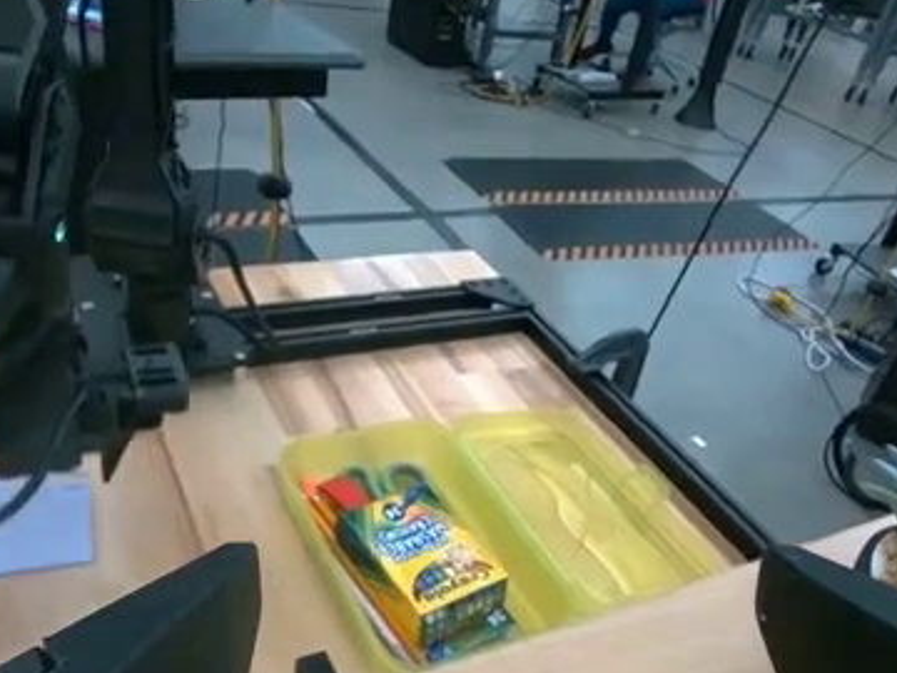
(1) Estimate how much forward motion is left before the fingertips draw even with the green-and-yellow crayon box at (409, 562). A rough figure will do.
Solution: 36 centimetres
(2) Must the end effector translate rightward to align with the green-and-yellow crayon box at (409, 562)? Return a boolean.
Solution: false
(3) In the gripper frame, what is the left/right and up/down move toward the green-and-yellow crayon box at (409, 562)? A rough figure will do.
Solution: left 3 centimetres, down 20 centimetres
